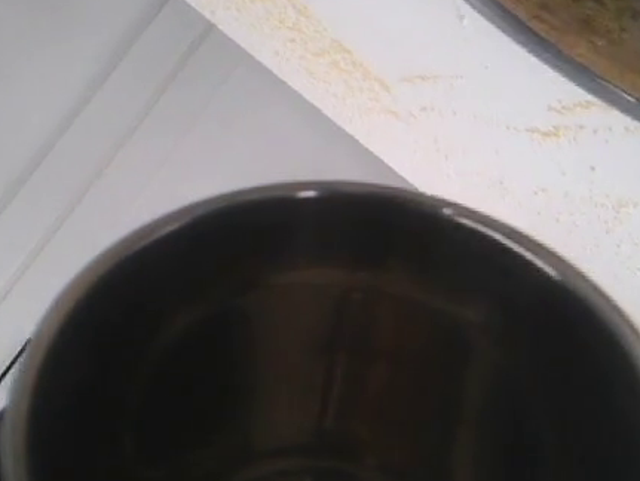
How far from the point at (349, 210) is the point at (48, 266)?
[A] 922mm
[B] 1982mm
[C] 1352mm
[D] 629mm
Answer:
[A] 922mm
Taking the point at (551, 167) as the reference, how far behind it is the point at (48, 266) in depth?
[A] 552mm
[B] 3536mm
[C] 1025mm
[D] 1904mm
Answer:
[A] 552mm
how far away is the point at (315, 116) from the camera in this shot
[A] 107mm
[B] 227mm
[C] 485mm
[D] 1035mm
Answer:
[D] 1035mm
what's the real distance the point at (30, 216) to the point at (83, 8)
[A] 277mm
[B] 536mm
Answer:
[A] 277mm
